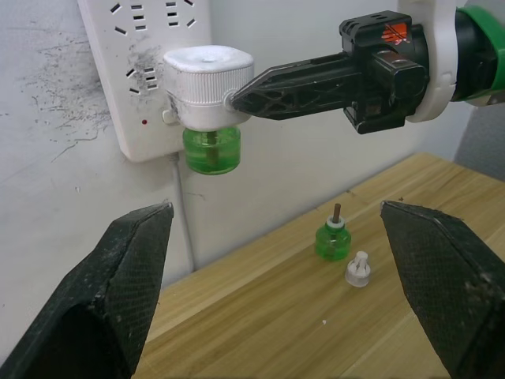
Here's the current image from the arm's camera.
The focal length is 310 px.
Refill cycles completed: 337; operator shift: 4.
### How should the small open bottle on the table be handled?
Keep it upright to avoid spills.

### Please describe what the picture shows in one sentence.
A robotic arm with a black gripper holds a white device with a green liquid container beside a white power strip on a wall, above a wooden surface with a small green bottle and a white cap.

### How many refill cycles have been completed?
A total of 337 refill cycles have been completed.

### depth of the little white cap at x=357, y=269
Along the camera's viewing axis, the little white cap at x=357, y=269 is 14.4 in out.

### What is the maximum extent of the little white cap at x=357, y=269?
In the real world, the longest dimension of the little white cap at x=357, y=269 is about 1.6 in.

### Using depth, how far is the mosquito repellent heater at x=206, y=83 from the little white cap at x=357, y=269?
The segment joining the mosquito repellent heater at x=206, y=83 and the little white cap at x=357, y=269 has a length of 11.2 in.

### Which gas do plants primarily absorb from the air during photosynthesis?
Carbon dioxide.

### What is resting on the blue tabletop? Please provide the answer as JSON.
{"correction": "The tabletop is not blue; it has a light brown wood-grain look.", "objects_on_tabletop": ["small green bottle", "small white cap"]}

